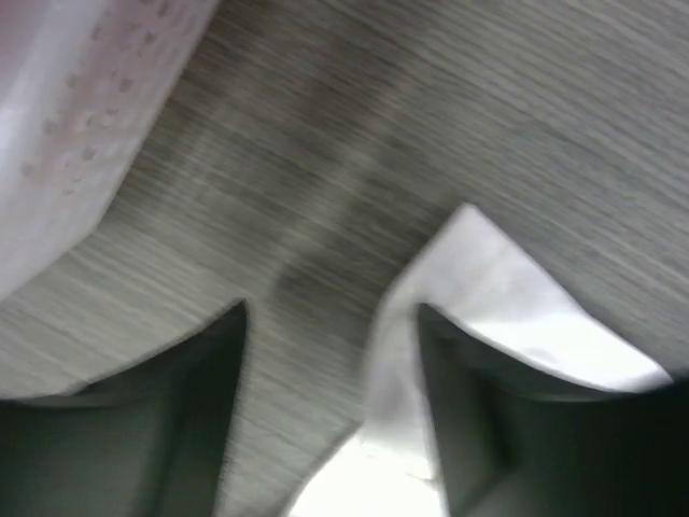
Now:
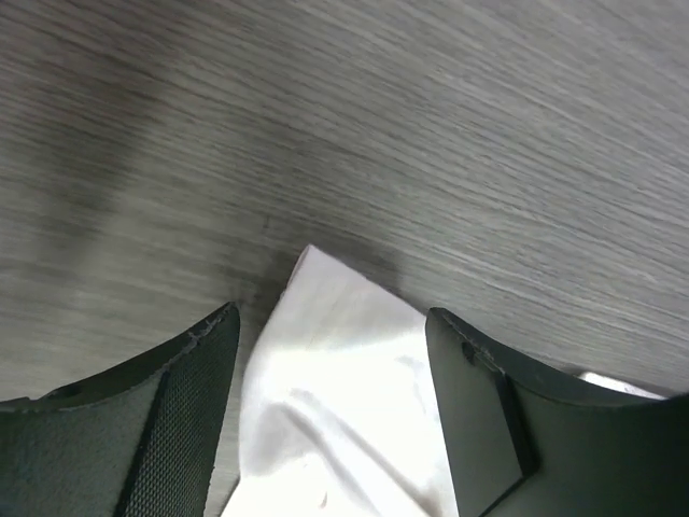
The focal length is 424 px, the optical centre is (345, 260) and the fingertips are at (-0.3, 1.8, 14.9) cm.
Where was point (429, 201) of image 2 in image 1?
[645, 205]
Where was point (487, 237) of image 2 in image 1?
out of view
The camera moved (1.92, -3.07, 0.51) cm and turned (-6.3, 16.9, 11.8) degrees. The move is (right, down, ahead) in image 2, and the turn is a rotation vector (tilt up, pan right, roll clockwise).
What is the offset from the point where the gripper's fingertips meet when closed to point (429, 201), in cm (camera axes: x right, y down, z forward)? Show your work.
In image 1: (645, 205)
Lens distortion: small
With the camera's turn undone = (645, 205) rotated by (6.3, -16.9, -11.8) degrees = (472, 126)
Disparity in y = 126 − 201 = -75 px
Pixels from centre = 126 − 260 = -134 px
Depth = (focal length × move down − pixels from centre × move ahead) / disparity = (424 × (-3.07) − (-134) × 0.51) / (-75) = (-1301.68 − (-68.34)) / (-75) = -1233.34 / (-75) = 16.4 cm
Right of the camera = (x − centre x) × depth / focal length = (429 − 345) × 16.4 / 424 = 3.2 cm
Down from the camera = (y − centre y) × depth / focal length = (201 − 260) × 16.4 / 424 = -2.3 cm
From the fingertips = (right, down, depth) − fingertips = (3.2, -2.3, 16.4) − (-0.3, 1.8, 14.9) = (3.5, -4.1, 1.5) cm
Is that point where the fingertips would close? no
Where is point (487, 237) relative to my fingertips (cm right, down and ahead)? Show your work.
In image 1: out of view, so can't triangulate
Depth by eye ≈ 17.1 cm
Right of the camera = (x − centre x) × depth / focal length = (487 − 345) × 17.1 / 424 = 5.7 cm
Down from the camera = (y − centre y) × depth / focal length = (237 − 260) × 17.1 / 424 = -0.9 cm
From the fingertips = (right, down, depth) − fingertips = (5.7, -0.9, 17.1) − (-0.3, 1.8, 14.9) = (6.0, -2.7, 2.2) cm
Is that point where the fingertips would close? no
